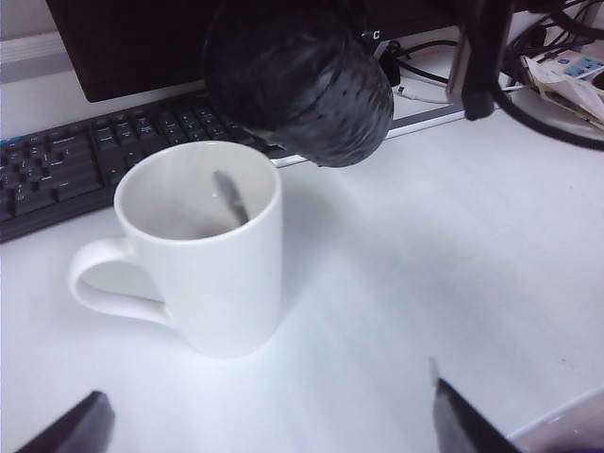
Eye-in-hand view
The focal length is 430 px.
Input: From the TCP, which is closer: the keyboard at (61, 174) or the white cup at (212, 266)?
Output: The white cup
